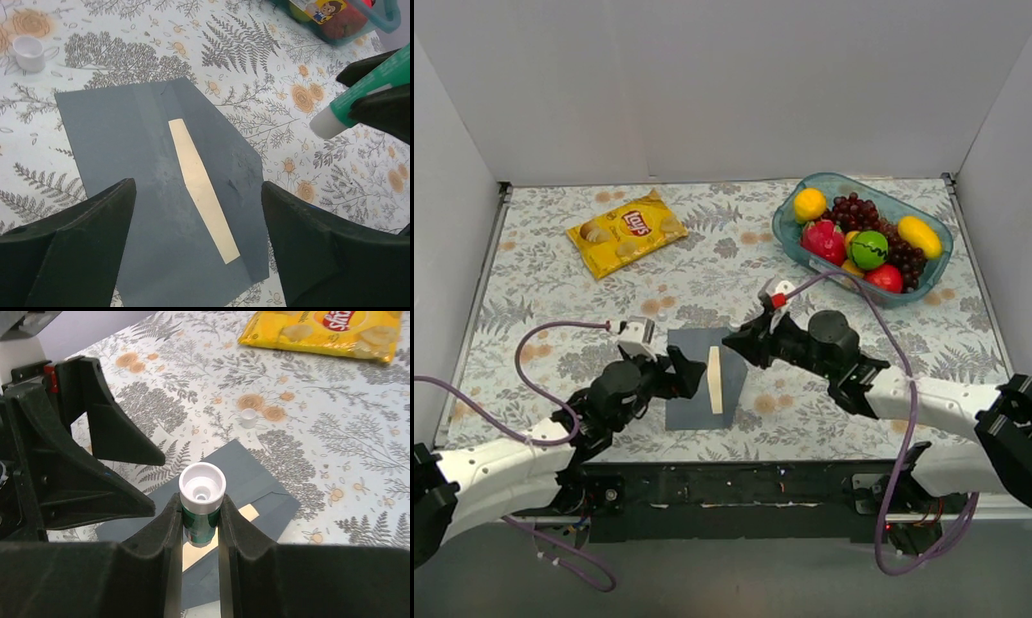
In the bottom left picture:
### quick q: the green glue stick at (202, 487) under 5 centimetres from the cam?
no

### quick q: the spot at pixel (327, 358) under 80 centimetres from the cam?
yes

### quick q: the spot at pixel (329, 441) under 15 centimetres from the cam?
no

